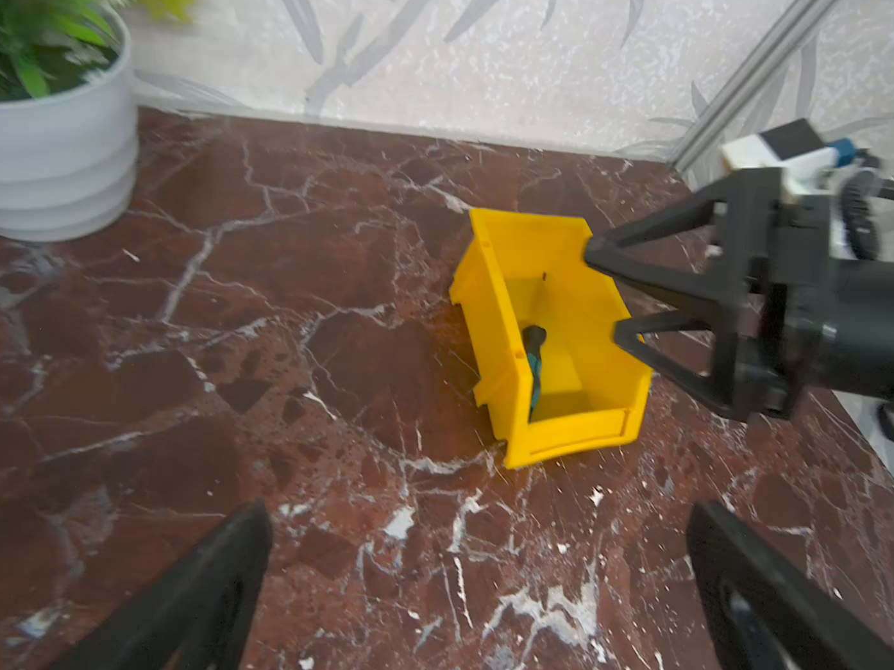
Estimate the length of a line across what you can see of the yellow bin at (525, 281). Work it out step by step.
Physical span ≈ 18.3 cm
Edges: (522, 214), (579, 450)
Span in the image = √((579 - 522)² + (450 - 214)²) = 243 px
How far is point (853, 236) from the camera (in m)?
0.20
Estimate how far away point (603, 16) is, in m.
0.51
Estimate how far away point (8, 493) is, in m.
0.22
